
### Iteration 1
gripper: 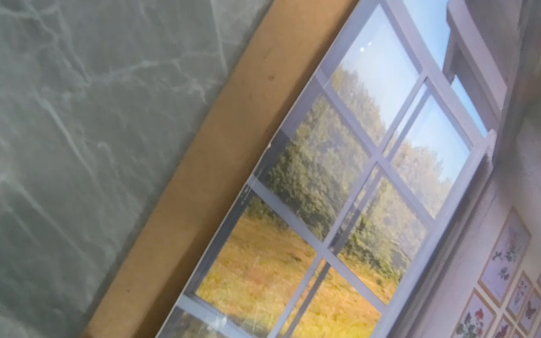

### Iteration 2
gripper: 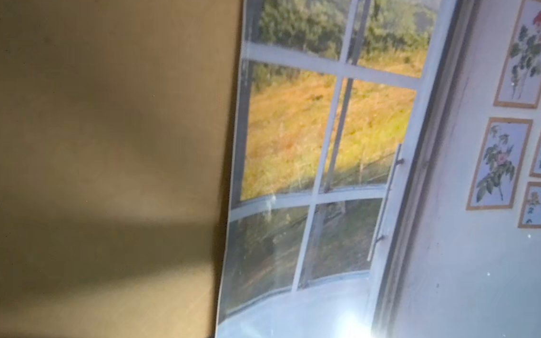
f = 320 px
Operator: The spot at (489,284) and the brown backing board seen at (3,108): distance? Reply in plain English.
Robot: Straight-line distance, the spot at (489,284) to the brown backing board seen at (3,108): 203 mm.
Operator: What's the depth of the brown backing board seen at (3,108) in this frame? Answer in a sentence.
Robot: The brown backing board seen at (3,108) lies at roughly 52 mm from the camera.
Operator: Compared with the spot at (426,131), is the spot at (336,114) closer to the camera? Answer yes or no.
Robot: Yes
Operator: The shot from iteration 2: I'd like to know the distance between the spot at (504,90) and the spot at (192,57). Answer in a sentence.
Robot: The spot at (504,90) and the spot at (192,57) sit about 125 mm from each other.
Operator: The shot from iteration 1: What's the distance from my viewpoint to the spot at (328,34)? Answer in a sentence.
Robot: The image puts the spot at (328,34) at a depth of 122 mm.
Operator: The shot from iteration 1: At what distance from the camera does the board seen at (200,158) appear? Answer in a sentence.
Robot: The range from the camera to the board seen at (200,158) is 102 mm.
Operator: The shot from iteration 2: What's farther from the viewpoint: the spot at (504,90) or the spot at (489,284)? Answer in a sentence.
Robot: Depth comparison of the spot at (504,90) and the spot at (489,284): the farther is the spot at (489,284).
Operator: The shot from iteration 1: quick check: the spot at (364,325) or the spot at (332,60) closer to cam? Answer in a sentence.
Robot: Of the spot at (364,325) and the spot at (332,60), the shallower in depth is the spot at (332,60).
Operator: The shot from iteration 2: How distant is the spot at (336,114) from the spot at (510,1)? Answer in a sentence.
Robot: A string stretched from the spot at (510,1) to the spot at (336,114) would measure 76 mm.
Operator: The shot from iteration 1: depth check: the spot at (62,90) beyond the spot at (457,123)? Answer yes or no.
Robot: No
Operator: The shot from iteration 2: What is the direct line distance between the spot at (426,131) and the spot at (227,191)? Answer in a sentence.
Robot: The segment joining the spot at (426,131) and the spot at (227,191) has a length of 83 mm.
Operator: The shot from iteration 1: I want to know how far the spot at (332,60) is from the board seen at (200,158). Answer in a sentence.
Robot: The distance separating the spot at (332,60) and the board seen at (200,158) is roughly 61 mm.
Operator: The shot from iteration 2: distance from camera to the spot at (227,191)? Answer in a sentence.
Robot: The depth of the spot at (227,191) is 91 mm.
